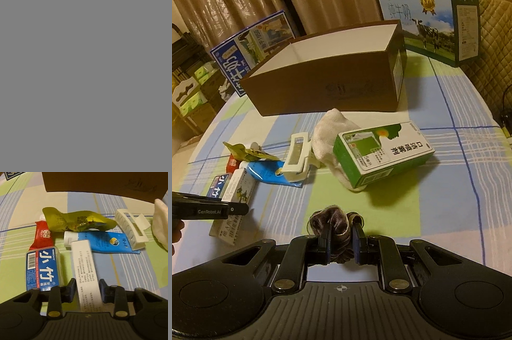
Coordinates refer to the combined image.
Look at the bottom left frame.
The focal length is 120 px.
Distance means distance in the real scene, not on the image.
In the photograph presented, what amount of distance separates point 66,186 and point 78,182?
3.3cm

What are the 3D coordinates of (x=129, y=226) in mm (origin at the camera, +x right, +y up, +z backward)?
(83, 54, -196)

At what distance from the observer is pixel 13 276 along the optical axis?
7.15 inches

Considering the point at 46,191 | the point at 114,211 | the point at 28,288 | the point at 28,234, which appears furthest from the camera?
the point at 46,191

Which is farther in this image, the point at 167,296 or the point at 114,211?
the point at 114,211

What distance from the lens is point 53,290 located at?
0.094 meters

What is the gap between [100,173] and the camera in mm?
222

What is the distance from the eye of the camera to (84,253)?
0.522ft

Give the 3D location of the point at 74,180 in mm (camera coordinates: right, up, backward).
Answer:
(-26, 189, -245)

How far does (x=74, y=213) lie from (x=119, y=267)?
0.117 meters

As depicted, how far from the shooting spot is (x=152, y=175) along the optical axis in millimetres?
198

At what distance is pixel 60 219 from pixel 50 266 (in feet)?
0.239

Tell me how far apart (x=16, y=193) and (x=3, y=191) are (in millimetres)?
91

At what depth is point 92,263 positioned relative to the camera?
0.150 m

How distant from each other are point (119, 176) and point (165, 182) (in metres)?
0.135

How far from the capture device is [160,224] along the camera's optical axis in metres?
0.187

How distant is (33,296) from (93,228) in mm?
159

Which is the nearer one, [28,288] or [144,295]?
[144,295]

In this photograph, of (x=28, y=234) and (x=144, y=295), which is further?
(x=28, y=234)

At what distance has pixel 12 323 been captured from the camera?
0.149 ft

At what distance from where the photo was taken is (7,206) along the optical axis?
0.261 m

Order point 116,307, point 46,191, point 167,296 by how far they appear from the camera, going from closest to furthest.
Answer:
point 116,307 < point 167,296 < point 46,191

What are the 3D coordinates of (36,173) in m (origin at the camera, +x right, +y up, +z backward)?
(-0.194, 0.322, -0.341)
